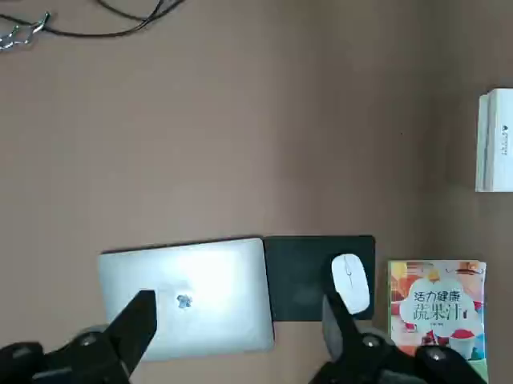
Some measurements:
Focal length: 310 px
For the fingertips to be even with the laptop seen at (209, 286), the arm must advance 39.1cm.
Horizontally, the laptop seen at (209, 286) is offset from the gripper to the left.
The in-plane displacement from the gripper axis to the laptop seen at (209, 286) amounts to 8.6cm to the left and 16.4cm down.
